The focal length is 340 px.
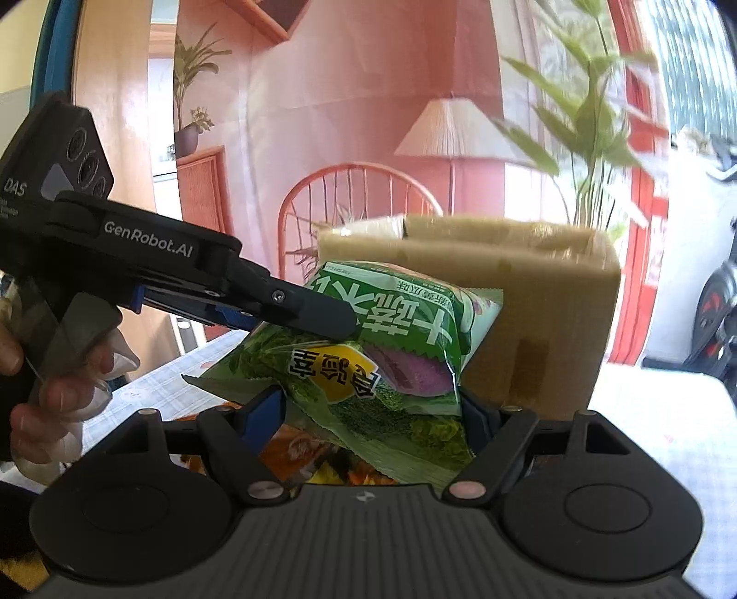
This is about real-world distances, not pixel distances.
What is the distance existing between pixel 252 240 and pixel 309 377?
2.571 feet

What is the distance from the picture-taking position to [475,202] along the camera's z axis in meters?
0.645

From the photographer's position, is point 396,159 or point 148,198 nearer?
point 396,159

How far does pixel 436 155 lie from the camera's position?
2.075 ft

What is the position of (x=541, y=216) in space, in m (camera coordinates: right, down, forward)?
(0.354, -0.177, 0.610)

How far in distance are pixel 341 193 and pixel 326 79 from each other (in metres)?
0.265

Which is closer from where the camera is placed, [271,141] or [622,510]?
[622,510]

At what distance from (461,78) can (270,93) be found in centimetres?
43.3

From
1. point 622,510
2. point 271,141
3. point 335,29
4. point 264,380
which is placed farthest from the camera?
point 271,141

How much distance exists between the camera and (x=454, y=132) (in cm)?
60.4

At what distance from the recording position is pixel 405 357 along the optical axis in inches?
4.86

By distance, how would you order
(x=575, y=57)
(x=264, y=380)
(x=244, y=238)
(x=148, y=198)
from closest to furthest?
(x=264, y=380), (x=575, y=57), (x=244, y=238), (x=148, y=198)

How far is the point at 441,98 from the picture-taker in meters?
0.582

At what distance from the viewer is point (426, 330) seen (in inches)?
5.04

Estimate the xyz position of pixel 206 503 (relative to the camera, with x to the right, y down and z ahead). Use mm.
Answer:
(-28, 35, 49)

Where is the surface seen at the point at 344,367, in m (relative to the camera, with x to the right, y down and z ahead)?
(-0.007, 0.022, 0.122)

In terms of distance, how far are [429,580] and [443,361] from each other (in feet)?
0.292

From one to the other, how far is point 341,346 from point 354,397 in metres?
0.019

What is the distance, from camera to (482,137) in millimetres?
590

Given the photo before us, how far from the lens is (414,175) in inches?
26.09

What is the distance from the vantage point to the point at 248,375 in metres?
0.137

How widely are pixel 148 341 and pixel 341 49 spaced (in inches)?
47.48

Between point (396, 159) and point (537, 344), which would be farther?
point (396, 159)
